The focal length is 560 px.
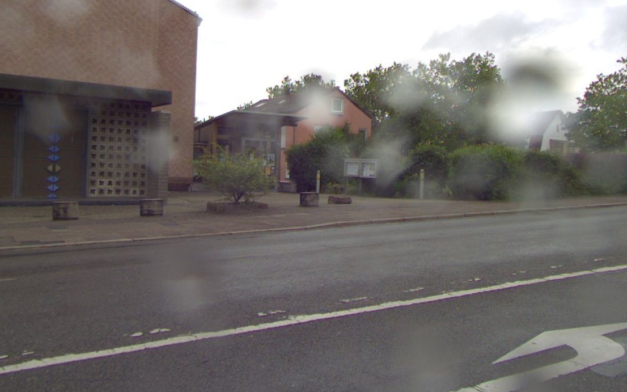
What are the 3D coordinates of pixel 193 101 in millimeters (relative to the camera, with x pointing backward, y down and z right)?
(-28204, -4680, -6239)

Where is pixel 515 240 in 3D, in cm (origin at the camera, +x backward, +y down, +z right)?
(-1012, 74, 352)

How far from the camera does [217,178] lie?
52.1 ft

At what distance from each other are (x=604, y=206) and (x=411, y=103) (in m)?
34.5

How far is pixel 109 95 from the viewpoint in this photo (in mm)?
19313

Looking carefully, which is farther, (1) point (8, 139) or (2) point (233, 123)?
(2) point (233, 123)

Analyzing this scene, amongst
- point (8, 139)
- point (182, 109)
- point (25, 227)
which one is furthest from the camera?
point (182, 109)

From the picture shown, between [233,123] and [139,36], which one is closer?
[139,36]

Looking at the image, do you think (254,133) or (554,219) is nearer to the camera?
(554,219)

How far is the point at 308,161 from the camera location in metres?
30.0

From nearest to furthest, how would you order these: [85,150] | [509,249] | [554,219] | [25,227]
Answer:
[509,249] → [25,227] → [554,219] → [85,150]

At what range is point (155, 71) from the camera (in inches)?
1052

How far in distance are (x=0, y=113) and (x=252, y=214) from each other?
9678 millimetres

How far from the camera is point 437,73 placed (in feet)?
218

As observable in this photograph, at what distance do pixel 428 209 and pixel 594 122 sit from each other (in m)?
42.8

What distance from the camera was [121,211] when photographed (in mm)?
14593

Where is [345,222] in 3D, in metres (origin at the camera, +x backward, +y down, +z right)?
(-13.97, 0.61, 0.77)

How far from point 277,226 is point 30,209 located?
7.40 meters

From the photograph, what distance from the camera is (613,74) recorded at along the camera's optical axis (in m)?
55.1

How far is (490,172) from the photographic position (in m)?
22.1

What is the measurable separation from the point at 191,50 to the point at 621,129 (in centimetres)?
4696

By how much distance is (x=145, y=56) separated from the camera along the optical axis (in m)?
23.9

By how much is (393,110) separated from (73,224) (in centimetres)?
4021
